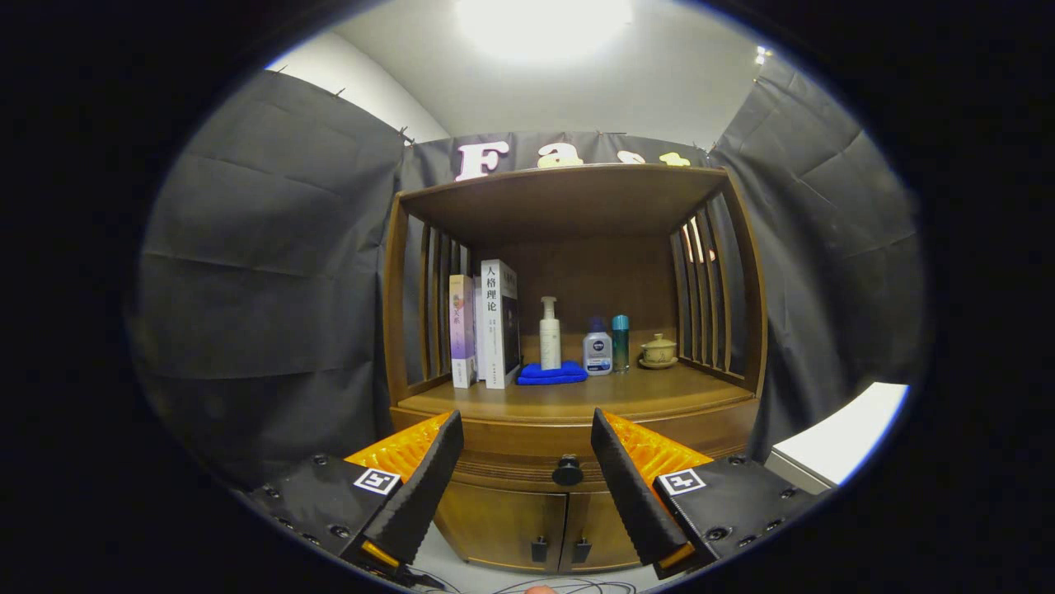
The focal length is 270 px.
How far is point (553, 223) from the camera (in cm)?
54.5
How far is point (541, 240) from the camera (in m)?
0.656
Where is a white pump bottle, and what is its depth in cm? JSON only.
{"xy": [547, 324], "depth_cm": 55.2}
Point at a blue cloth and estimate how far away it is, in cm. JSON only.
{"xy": [569, 374], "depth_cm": 48.5}
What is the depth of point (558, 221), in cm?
53.7
